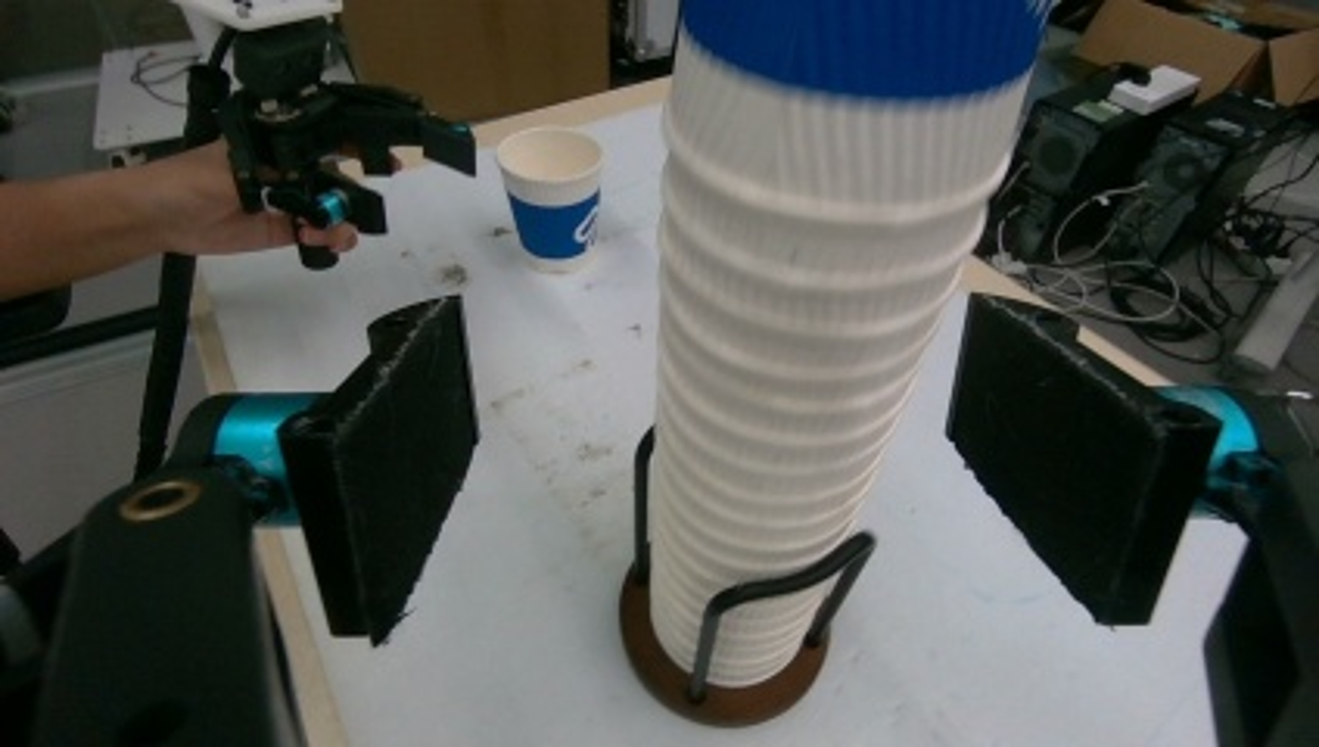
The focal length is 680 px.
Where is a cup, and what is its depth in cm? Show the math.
Pixel: (552, 157)
Edge pixels: (542, 129), (579, 264)
Size in the image = √((579 − 542)² + (264 − 129)²) = 140 px
Physical size ≈ 10.6 cm
Depth = focal length × physical size ÷ size in the image = 680 × 10.6 ÷ 140 = 51.5 cm
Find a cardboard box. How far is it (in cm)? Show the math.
Pixel: (496, 57)
Edge pixels: (356, 60), (608, 60)
Size in the image = 608 − 356 = 252 px
Physical size ≈ 73.5 cm
Depth = focal length × physical size ÷ size in the image = 680 × 73.5 ÷ 252 = 198.3 cm
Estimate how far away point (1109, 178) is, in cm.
153.4
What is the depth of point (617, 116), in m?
0.740
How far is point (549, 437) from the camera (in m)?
0.428
